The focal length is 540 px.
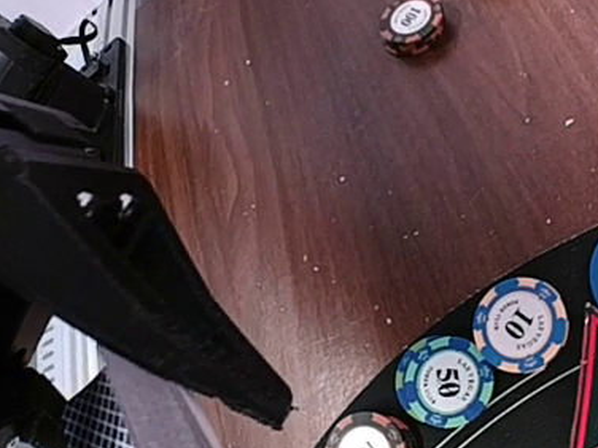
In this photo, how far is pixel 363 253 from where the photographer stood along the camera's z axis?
10.83 inches

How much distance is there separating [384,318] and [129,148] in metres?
0.277

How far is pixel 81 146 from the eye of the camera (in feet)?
0.448

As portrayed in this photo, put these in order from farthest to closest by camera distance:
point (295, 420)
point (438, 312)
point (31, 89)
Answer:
point (31, 89) → point (295, 420) → point (438, 312)

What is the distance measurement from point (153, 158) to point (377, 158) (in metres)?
0.195

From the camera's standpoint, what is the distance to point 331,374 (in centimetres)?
26.0

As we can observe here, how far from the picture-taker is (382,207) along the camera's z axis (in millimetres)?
279

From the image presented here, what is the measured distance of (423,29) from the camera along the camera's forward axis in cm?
28.9

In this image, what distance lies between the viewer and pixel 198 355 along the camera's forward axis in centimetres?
10.5

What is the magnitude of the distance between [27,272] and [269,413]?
0.059 metres

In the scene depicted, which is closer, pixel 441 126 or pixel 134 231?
pixel 134 231

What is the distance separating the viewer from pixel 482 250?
0.240 metres

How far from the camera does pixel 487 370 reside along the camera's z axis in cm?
21.0

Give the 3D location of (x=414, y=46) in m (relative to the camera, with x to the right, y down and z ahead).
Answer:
(0.066, -0.102, 0.296)

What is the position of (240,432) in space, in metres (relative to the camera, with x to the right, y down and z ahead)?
(-0.032, 0.113, 0.276)

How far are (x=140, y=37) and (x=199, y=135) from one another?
190 mm

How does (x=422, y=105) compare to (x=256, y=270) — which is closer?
(x=422, y=105)

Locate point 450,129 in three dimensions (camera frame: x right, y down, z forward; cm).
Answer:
(7.9, -4.9, 27.2)

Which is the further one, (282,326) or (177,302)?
(282,326)

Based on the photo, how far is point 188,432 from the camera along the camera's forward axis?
0.097 metres

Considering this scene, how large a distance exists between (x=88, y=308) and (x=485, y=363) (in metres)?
0.170

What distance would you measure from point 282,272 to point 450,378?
0.117 m

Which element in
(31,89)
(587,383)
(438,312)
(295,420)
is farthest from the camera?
(31,89)
